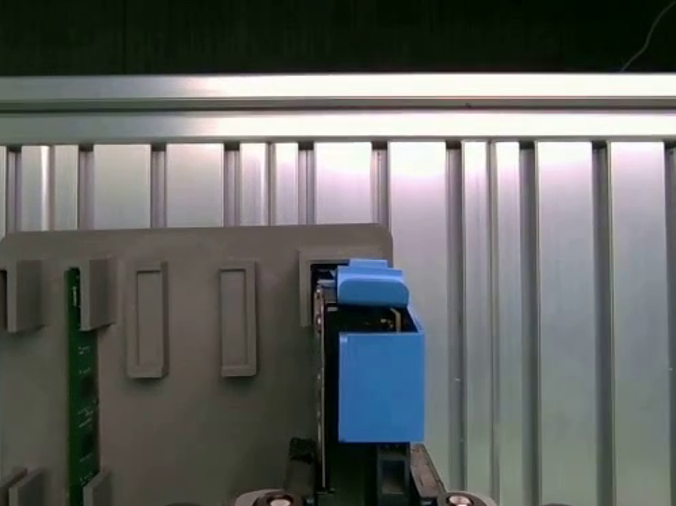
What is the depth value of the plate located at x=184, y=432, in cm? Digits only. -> 27.5
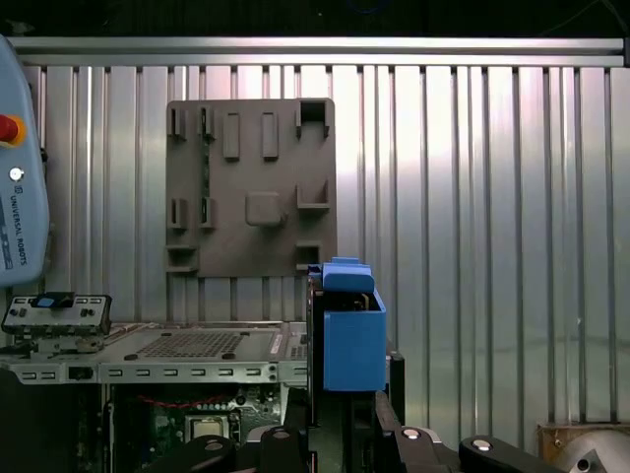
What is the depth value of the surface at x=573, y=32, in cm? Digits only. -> 133.8
